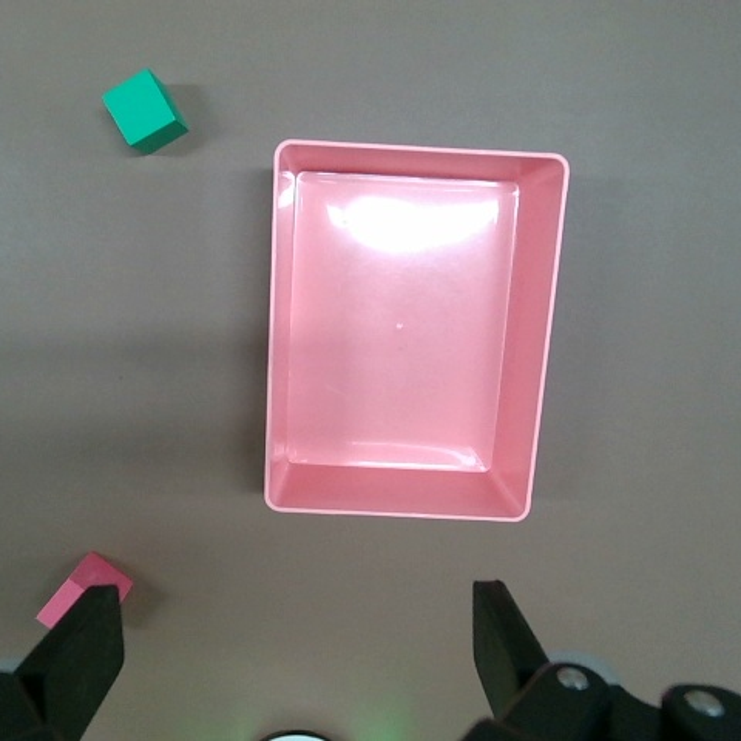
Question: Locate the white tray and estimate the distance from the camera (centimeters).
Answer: I'd need a view that shows the white tray, and this one doesn't.

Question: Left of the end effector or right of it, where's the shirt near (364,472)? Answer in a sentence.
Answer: No shirt in view, so I can't say.

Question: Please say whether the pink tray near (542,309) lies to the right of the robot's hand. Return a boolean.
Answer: True

